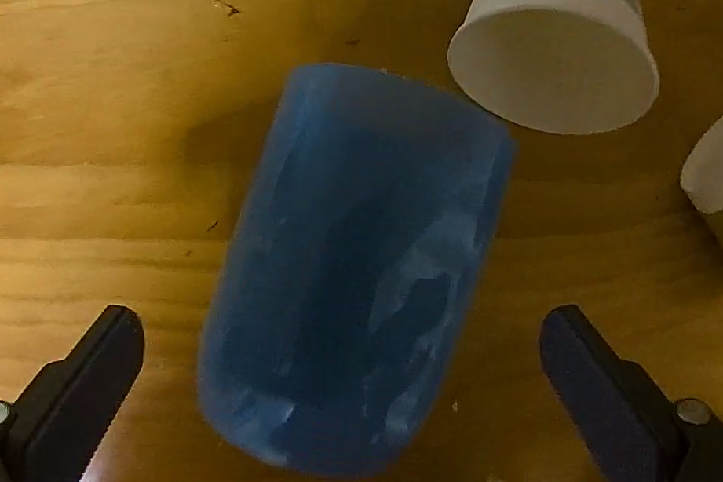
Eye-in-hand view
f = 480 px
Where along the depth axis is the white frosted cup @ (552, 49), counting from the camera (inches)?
5.3
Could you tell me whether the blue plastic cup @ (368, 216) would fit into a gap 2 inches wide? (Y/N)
N
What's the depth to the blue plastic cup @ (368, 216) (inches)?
4.3
